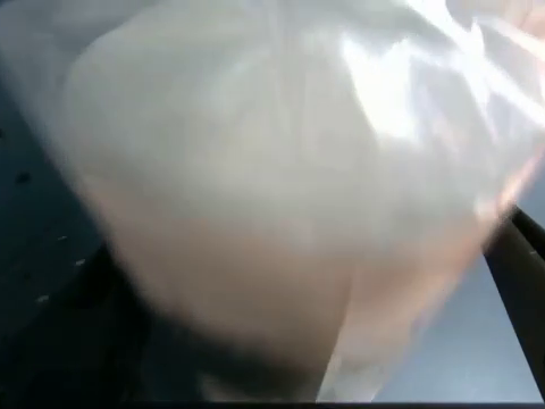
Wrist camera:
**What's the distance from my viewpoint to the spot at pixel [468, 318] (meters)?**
The range from the camera to the spot at pixel [468, 318] is 0.223 meters.

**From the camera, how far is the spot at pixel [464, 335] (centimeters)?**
The spot at pixel [464, 335] lies at roughly 21.6 centimeters from the camera.

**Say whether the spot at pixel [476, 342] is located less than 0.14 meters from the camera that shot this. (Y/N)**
N

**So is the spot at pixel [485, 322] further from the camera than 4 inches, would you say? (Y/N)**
Y

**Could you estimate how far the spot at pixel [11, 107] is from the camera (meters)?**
Looking through the camera, the spot at pixel [11, 107] is about 0.174 meters away.

